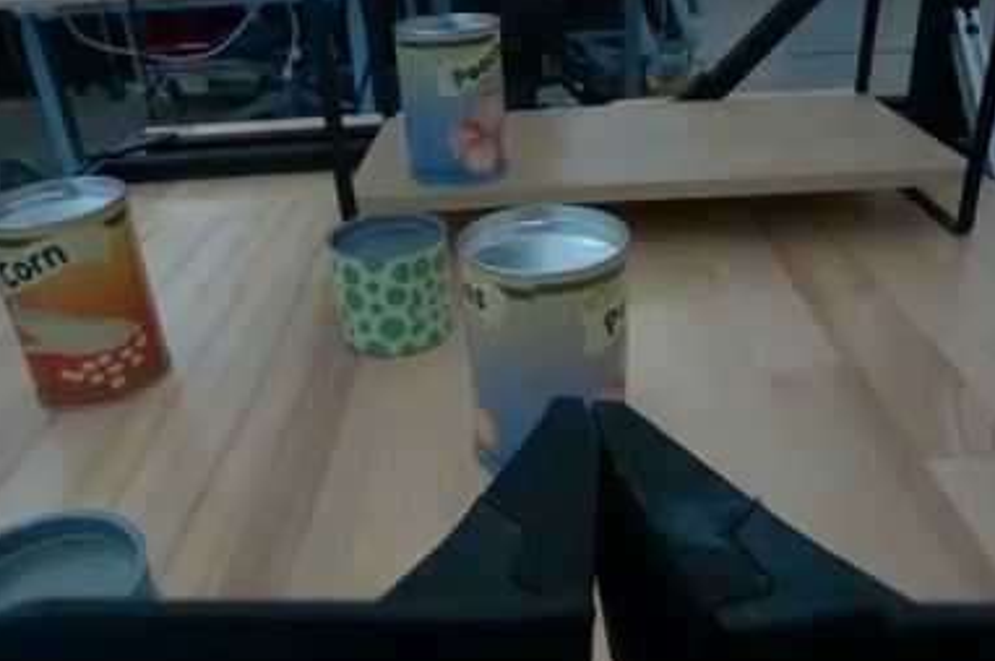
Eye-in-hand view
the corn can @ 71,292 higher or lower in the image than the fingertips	higher
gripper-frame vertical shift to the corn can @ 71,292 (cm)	down: 8
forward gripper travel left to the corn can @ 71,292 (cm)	28
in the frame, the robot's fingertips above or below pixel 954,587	above
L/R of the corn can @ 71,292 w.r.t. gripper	left
